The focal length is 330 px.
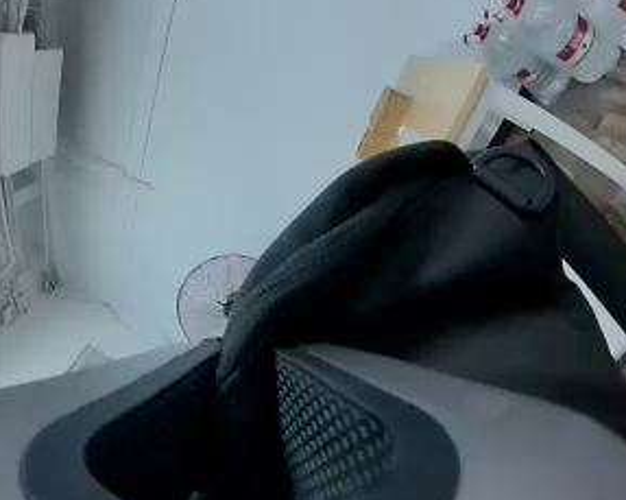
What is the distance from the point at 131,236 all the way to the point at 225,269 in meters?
1.031

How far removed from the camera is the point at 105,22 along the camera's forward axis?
5.278 ft

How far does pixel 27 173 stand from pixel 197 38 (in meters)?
2.189

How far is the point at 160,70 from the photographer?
1.792m

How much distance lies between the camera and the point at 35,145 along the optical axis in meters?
1.804

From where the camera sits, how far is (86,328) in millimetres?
3065

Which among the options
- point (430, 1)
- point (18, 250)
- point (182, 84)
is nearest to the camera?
point (430, 1)

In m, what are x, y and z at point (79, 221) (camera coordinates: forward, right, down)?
(2.676, -2.234, -0.199)

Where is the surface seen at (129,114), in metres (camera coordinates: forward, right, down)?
(1.998, -1.317, -0.959)

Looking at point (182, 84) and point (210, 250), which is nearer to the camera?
point (182, 84)

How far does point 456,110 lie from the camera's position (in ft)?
2.477

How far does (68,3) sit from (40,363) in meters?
3.314

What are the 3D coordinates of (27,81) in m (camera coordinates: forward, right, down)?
(1.438, -1.834, -1.034)

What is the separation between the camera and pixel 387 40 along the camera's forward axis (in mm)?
1577

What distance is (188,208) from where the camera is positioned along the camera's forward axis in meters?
2.390

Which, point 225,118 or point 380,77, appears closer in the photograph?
point 380,77

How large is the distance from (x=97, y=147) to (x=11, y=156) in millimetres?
693

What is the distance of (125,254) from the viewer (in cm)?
280.0

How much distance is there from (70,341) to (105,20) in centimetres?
311.9

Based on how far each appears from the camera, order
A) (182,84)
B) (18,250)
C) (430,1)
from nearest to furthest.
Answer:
(430,1) < (182,84) < (18,250)

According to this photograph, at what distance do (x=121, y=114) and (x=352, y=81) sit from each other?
1.677 metres

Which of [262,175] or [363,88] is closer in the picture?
[363,88]

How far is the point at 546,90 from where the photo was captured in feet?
4.692
